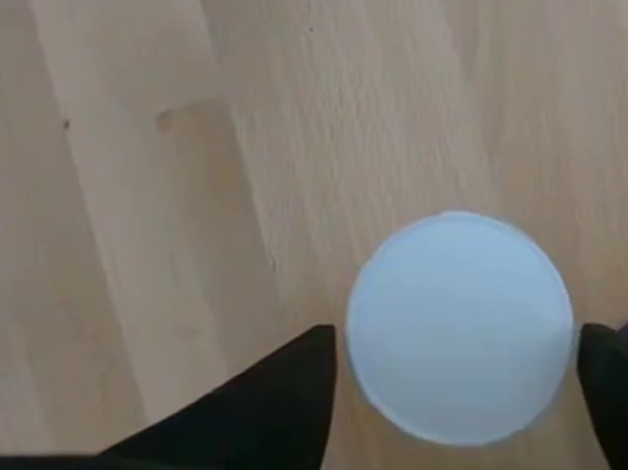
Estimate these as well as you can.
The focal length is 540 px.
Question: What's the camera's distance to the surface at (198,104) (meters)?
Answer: approx. 0.320 m

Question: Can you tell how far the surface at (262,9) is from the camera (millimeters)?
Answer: approx. 173 mm

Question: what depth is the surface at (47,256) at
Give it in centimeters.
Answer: approx. 31.0 cm

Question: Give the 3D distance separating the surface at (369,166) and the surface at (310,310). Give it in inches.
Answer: approx. 1.8 in

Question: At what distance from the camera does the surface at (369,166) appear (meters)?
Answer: approx. 0.166 m

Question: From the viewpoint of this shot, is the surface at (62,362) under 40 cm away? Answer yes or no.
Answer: yes

